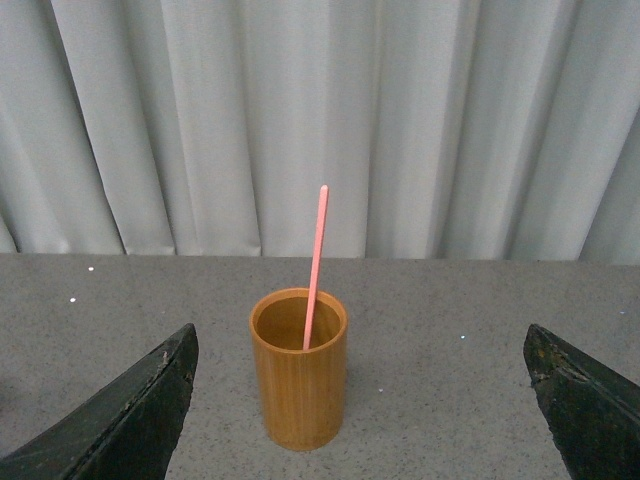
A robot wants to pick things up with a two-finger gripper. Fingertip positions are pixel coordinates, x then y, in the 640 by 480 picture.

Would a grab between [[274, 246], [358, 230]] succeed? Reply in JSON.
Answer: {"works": false, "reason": "slips"}

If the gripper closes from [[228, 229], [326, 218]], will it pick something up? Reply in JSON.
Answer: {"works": false, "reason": "off_balance"}

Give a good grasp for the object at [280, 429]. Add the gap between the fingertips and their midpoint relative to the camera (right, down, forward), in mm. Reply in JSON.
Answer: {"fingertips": [[249, 363], [348, 340]], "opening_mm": 90, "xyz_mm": [-17, 94, 350]}

